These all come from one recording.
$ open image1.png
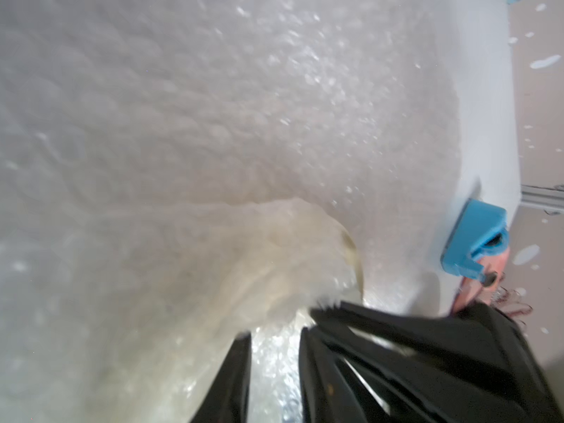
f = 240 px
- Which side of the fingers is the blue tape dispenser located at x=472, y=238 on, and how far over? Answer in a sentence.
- I'd say 26.2 centimetres right.
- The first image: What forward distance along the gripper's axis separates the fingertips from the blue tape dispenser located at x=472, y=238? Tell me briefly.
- Roughly 20.1 centimetres ahead of the tips.
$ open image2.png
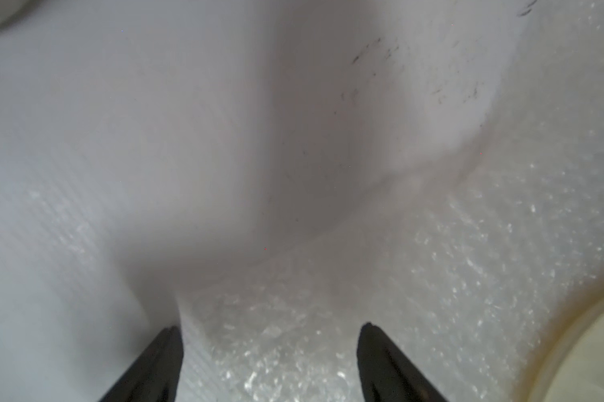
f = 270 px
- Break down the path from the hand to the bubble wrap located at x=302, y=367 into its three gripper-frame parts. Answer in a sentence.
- 1.5 centimetres right, 3.3 centimetres down and 1.0 centimetres forward to get there.
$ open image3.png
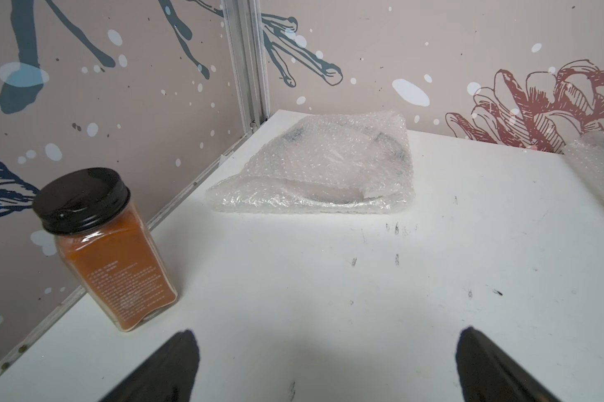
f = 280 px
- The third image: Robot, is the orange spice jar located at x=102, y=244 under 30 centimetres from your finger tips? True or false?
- True.
